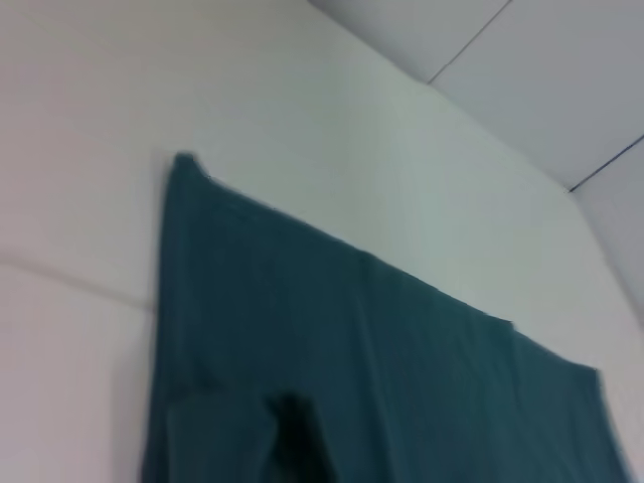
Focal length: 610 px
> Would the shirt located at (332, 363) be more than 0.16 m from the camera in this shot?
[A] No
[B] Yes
B
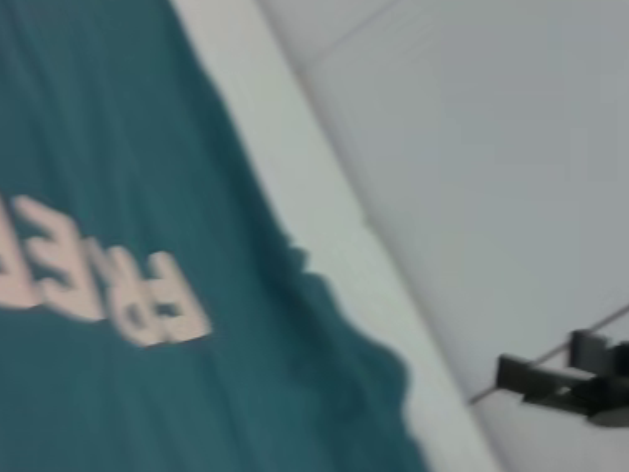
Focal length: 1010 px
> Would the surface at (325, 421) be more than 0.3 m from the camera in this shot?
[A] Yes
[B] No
A
